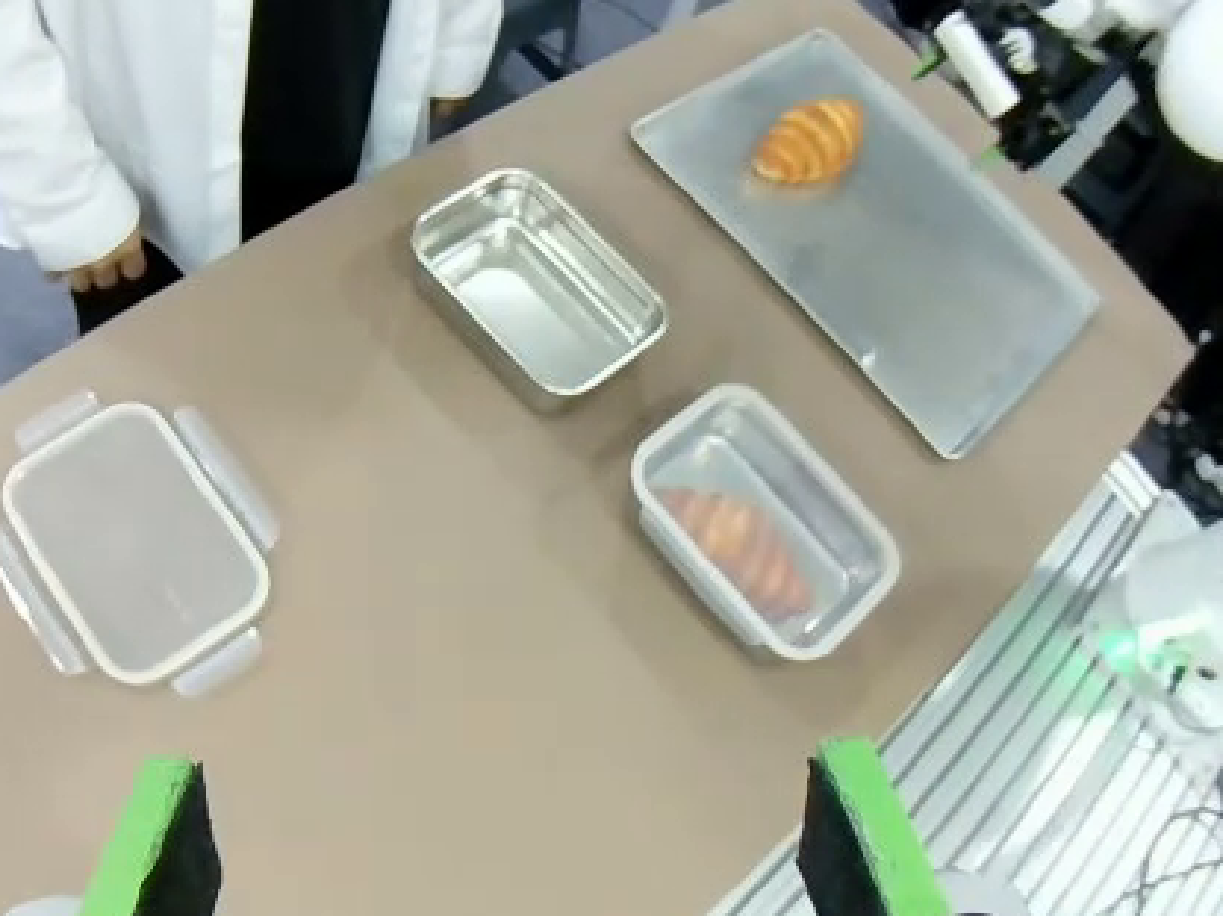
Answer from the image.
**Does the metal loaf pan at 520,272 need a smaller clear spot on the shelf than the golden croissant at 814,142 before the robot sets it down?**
no

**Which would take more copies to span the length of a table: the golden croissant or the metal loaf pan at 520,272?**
the golden croissant

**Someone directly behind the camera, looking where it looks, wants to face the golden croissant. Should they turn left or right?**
right

